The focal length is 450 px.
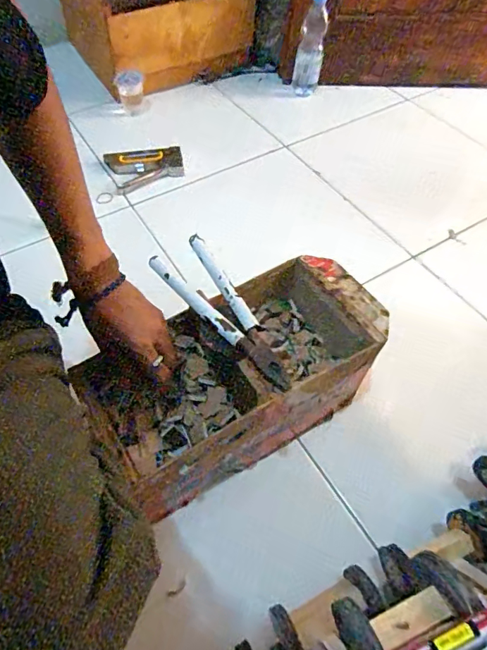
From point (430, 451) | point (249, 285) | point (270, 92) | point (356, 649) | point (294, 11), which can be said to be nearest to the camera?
point (356, 649)

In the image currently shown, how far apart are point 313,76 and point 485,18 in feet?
1.258

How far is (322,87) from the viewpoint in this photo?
114.6 cm

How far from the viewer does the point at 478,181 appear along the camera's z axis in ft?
3.300

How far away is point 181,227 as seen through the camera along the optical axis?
0.917 m

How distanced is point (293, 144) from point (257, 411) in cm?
75.4

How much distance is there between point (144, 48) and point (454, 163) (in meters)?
0.761

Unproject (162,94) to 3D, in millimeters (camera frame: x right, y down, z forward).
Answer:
(-208, -592, 1086)

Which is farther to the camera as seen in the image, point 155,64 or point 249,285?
point 155,64

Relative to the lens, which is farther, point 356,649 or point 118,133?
point 118,133

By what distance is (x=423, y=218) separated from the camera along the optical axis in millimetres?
990

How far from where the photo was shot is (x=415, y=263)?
86.2 centimetres

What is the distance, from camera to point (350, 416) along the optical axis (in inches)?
33.12

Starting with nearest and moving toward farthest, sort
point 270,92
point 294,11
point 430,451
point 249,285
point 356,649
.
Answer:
1. point 356,649
2. point 249,285
3. point 430,451
4. point 294,11
5. point 270,92

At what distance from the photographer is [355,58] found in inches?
44.14

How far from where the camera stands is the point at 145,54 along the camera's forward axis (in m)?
1.003

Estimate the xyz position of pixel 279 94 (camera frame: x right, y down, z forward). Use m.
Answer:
(0.093, -0.603, 1.135)

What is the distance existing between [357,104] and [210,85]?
0.377 metres

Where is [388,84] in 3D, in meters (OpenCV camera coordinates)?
(0.382, -0.640, 1.179)

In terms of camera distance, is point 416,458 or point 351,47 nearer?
point 416,458

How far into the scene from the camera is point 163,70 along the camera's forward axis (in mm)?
1060

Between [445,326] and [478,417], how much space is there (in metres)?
0.156

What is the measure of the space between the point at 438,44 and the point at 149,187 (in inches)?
30.83
